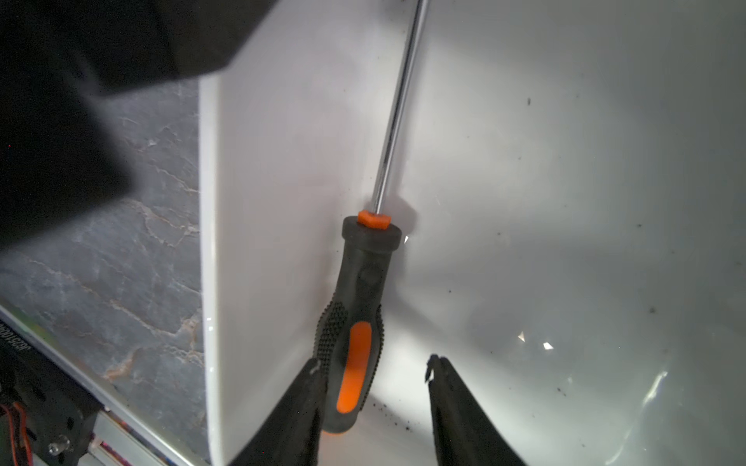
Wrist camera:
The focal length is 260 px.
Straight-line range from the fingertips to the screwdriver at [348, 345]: 1.7 centimeters.
